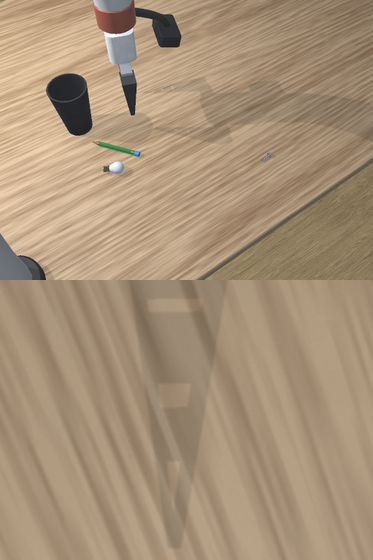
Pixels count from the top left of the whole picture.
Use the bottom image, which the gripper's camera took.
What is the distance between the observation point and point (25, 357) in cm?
17.0

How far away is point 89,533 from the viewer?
0.563ft

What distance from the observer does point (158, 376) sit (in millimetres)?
165

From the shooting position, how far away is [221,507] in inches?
6.52
